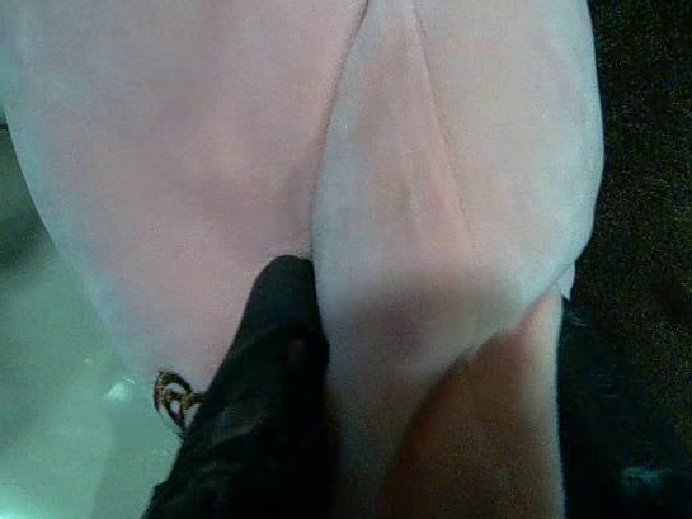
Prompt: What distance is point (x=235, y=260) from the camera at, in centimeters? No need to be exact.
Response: 10 centimeters

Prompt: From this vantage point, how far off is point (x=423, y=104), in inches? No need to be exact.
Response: 3 inches

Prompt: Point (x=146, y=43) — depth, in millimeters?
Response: 97 millimeters

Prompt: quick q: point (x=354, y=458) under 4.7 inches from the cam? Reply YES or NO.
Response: YES

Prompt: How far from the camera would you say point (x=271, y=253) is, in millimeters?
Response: 96 millimeters

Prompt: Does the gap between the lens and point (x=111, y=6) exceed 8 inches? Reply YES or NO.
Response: NO

